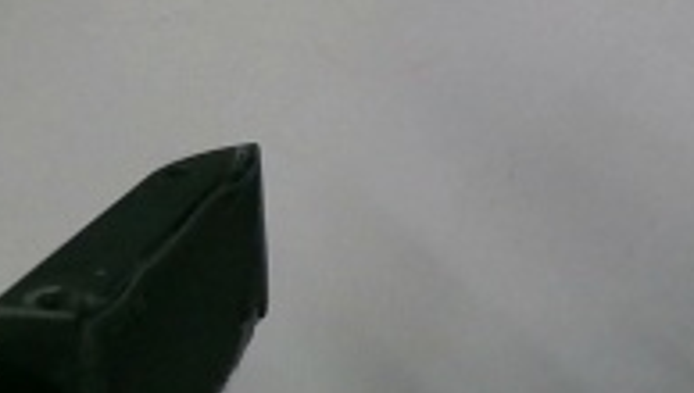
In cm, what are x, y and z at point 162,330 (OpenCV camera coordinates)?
(-1.5, 1.1, 7.4)

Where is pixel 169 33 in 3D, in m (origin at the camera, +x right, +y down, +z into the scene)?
(-0.043, -0.041, 0.202)

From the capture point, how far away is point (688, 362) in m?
0.123

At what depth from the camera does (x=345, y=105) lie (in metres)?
0.175

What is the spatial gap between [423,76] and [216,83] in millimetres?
49

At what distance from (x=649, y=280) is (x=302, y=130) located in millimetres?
80

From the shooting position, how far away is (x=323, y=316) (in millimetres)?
147

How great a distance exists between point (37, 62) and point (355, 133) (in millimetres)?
88

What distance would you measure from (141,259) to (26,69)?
153mm

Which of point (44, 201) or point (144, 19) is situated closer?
point (44, 201)

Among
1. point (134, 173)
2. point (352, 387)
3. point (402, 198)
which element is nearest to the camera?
point (352, 387)

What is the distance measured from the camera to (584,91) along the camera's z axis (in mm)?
161

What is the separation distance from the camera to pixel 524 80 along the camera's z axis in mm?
167

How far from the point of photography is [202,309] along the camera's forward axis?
3.15 inches

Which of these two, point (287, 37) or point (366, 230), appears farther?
point (287, 37)

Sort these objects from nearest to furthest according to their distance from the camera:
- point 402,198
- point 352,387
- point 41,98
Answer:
point 352,387 → point 402,198 → point 41,98

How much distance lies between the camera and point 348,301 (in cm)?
14.7

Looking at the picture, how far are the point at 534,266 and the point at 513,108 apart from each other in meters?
0.038

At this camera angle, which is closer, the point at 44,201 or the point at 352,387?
the point at 352,387

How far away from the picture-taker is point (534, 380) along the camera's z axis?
12.9 cm

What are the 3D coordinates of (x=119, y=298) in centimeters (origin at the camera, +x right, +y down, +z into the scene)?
(-1.7, 0.8, 6.7)

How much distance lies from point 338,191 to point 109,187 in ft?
0.164

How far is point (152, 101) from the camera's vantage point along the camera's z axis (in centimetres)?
19.0
